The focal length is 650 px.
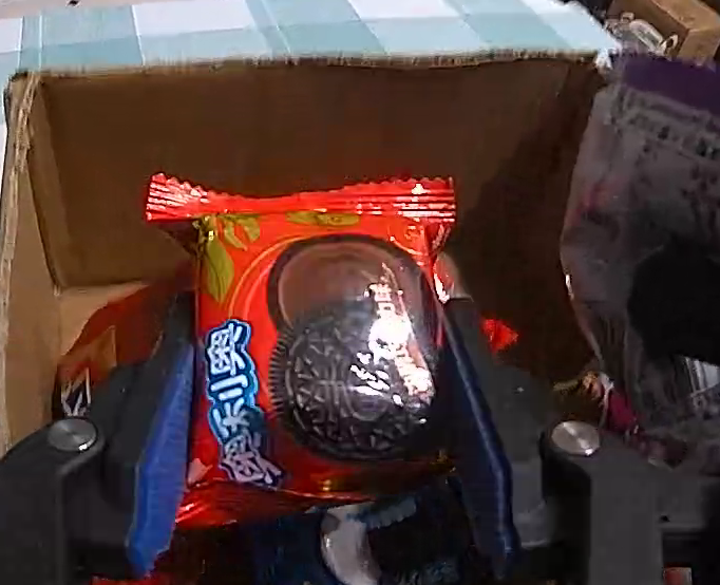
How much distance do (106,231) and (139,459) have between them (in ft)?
0.61

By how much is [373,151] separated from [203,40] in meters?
0.26

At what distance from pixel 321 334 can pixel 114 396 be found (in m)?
0.04

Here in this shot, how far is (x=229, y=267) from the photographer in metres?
0.11

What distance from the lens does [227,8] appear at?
47.4 cm

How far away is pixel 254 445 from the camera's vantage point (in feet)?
0.34

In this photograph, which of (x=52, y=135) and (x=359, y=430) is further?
(x=52, y=135)

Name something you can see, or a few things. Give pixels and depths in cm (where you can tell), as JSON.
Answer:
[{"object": "red Oreo packet", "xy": [319, 339], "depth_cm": 10.8}, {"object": "purple bag", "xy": [661, 199]}, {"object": "blue Oreo packet", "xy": [344, 561]}, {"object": "open cardboard box", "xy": [27, 224]}]

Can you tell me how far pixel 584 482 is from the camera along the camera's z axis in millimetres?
73

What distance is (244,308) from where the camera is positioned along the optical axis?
0.11 m

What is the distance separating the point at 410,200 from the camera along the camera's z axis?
0.12 meters

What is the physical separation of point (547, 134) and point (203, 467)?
227mm

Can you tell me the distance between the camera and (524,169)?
0.29 m

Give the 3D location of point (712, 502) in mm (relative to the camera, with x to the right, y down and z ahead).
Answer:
(44, 29, 72)

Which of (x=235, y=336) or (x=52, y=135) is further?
(x=52, y=135)

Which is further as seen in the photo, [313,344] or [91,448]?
[313,344]

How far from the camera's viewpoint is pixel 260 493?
10.5 centimetres

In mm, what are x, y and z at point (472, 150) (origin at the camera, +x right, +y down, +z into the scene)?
(48, -59, 269)
